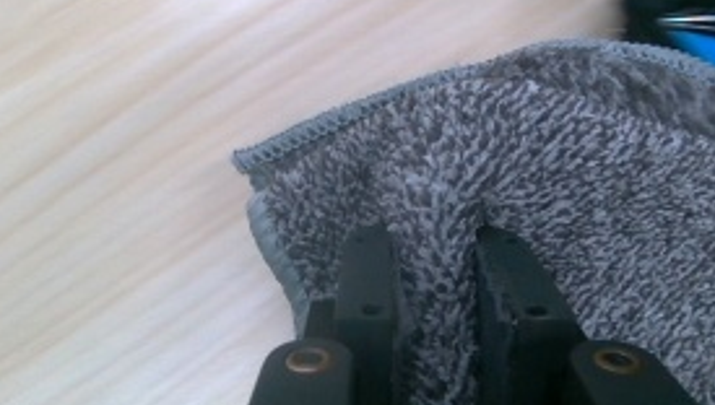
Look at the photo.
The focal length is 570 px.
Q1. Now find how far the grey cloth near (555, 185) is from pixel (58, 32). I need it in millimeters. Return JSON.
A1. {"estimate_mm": 161}

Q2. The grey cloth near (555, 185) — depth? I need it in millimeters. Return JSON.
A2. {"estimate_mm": 107}

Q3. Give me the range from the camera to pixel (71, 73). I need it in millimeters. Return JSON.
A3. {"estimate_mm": 179}

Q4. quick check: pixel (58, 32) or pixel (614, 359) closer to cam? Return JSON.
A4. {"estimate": "pixel (614, 359)"}

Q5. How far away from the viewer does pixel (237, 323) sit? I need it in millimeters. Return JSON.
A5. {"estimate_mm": 150}

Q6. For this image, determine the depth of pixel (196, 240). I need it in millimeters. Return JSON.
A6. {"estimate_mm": 158}

